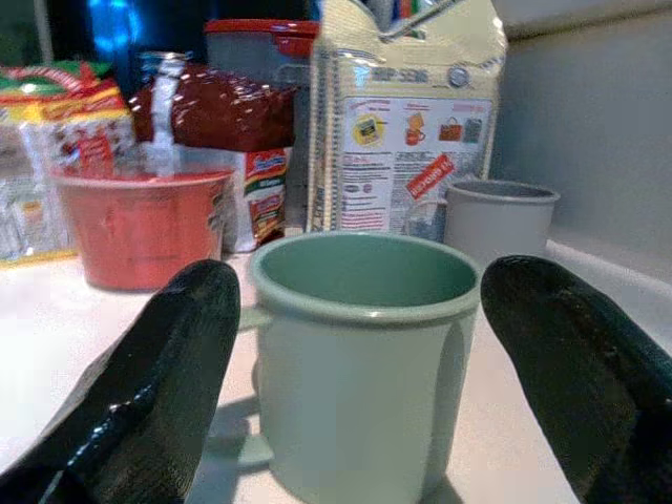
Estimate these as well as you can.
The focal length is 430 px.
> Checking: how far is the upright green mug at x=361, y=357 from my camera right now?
The upright green mug at x=361, y=357 sits about 128mm away.
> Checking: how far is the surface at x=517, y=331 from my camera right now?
The surface at x=517, y=331 sits about 88mm away.
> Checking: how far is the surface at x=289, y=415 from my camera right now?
The surface at x=289, y=415 sits about 151mm away.
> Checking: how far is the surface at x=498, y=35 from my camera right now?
The surface at x=498, y=35 sits about 360mm away.
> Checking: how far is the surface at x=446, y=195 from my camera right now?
The surface at x=446, y=195 sits about 352mm away.
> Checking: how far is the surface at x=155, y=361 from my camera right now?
The surface at x=155, y=361 sits about 61mm away.
